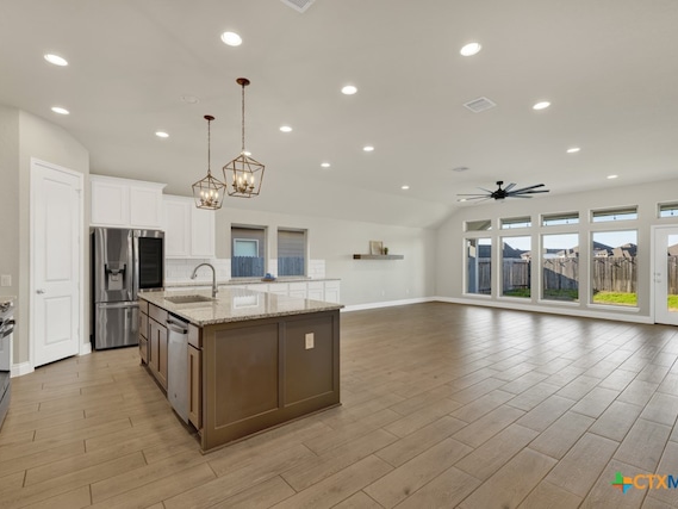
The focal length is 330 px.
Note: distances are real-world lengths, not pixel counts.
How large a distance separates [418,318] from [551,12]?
20.2 ft

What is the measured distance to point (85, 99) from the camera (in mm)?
3355

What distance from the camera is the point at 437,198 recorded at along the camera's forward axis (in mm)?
8625

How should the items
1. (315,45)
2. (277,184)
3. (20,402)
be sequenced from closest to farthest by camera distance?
(315,45) → (20,402) → (277,184)

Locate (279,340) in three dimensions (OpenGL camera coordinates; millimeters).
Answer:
(-477, -684, -2593)

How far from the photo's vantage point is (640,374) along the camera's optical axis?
3.80 meters

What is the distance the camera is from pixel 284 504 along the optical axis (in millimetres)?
1768

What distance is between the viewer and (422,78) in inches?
117

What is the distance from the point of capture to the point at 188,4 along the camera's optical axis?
6.88 feet

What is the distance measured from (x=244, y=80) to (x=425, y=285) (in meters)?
9.03

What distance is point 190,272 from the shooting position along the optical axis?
6.34 m

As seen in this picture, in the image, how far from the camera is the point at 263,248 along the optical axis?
24.8ft

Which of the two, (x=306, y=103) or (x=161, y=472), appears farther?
(x=306, y=103)

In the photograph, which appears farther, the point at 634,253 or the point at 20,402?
the point at 634,253

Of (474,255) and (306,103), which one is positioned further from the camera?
(474,255)

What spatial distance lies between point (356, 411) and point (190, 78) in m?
3.35

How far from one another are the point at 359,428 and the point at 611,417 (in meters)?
2.16

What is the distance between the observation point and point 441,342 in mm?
5299

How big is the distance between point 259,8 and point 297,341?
242cm

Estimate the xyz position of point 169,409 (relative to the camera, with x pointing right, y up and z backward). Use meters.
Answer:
(-1.52, -1.39, -2.90)

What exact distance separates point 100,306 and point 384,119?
4.70 m

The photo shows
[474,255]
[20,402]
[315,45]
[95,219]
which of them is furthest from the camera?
[474,255]

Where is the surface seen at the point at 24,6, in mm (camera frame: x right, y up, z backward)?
(-2076, 1635, -2134)
